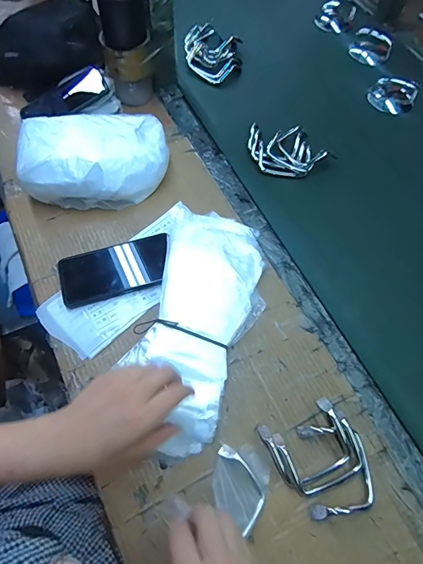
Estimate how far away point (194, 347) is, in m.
0.469
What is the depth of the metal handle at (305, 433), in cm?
43.3
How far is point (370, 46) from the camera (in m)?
0.758
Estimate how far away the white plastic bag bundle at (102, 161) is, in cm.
56.8
